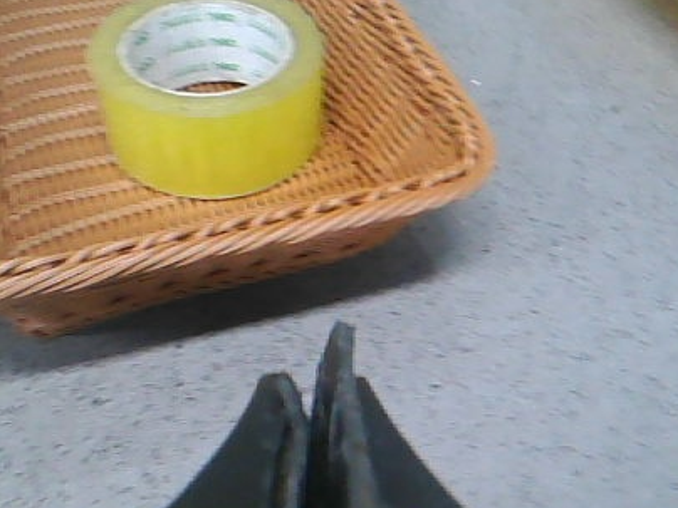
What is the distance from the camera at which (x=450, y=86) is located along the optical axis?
36.5cm

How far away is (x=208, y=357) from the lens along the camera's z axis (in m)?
0.347

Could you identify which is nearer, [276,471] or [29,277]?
[276,471]

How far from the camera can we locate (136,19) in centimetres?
40.4

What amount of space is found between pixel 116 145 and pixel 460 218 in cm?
17.0

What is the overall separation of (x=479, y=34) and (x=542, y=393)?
26.3cm

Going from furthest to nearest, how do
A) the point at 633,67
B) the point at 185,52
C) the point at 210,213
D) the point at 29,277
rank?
the point at 633,67 → the point at 185,52 → the point at 210,213 → the point at 29,277

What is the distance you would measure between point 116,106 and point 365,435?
0.300 m

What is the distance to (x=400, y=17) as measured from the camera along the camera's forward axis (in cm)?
40.5

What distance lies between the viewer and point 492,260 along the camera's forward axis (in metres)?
0.385

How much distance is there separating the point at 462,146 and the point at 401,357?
9.2 centimetres

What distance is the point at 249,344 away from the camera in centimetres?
35.1

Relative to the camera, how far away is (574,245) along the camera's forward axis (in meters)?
0.392

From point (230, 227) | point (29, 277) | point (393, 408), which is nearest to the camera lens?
point (29, 277)

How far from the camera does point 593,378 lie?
34.1cm

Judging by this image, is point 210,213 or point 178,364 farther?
point 210,213

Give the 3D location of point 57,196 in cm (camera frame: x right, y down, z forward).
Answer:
(-13.6, -2.8, 39.7)

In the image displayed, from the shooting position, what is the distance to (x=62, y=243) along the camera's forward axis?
14.73 inches

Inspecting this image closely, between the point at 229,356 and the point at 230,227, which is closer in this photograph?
the point at 230,227

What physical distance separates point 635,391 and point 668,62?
23.9 centimetres

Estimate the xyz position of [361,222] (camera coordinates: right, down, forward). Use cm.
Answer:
(0.9, -1.2, 31.2)

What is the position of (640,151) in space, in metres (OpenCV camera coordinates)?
(0.158, -0.054, 0.438)

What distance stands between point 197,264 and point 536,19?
32.3 centimetres
